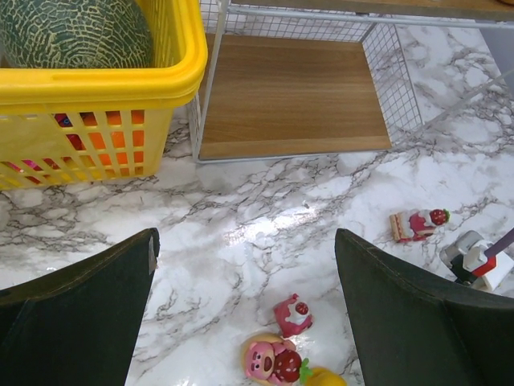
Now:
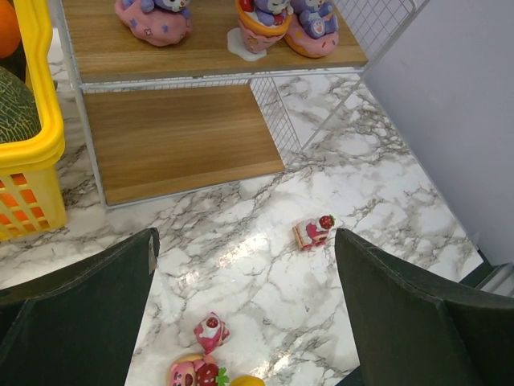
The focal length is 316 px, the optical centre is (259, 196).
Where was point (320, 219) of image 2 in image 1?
[431, 213]
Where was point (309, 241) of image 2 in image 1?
[411, 235]
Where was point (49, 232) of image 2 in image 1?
[139, 179]
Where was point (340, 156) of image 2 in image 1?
[453, 141]
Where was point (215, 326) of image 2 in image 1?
[305, 313]
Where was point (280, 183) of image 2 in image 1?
[382, 163]
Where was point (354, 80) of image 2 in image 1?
[482, 52]
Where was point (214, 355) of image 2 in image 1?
[293, 340]
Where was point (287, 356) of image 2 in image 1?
hidden
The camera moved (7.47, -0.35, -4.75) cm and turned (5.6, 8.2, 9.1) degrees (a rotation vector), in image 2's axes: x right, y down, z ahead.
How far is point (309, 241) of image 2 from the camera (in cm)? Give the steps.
Same point in image 1: (411, 235)
Lens distortion: small
Corrected for the turn = (411, 235) rotated by (-5.6, -8.2, -9.1) degrees = (367, 243)
Shift in x = 367 − 309 = 58 px
Pixels from centre = 367 − 259 = 108 px
Depth = (focal length × move right − pixels from centre × move ahead) ÷ shift = (316 × 7.47 − 108 × (-4.75)) ÷ 58 = (2360.52 − (-513)) ÷ 58 = 2873.52 ÷ 58 = 49.5 cm
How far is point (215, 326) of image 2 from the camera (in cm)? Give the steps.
Same point in image 1: (305, 313)
Lens distortion: small
Corrected for the turn = (305, 313) rotated by (-5.6, -8.2, -9.1) degrees = (281, 342)
Shift in x = 281 − 215 = 66 px
Pixels from centre = 281 − 259 = 22 px
Depth = (focal length × move right − pixels from centre × move ahead) ÷ shift = (316 × 7.47 − 22 × (-4.75)) ÷ 66 = (2360.52 − (-104.5)) ÷ 66 = 2465.02 ÷ 66 = 37.3 cm
